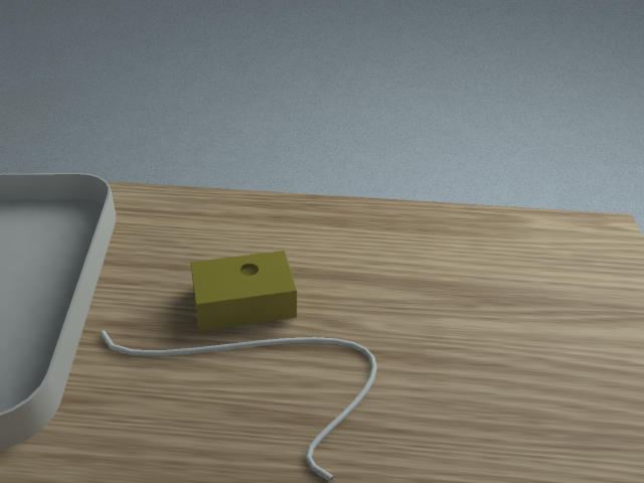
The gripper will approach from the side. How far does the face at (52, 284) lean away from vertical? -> ~90°
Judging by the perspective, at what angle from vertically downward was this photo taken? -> ~52°
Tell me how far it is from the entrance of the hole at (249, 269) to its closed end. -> ~0.2 inches
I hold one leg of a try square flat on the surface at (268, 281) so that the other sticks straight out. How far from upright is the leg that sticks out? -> ~0°
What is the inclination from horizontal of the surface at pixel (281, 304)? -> ~90°
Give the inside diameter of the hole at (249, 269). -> ~0.7 inches
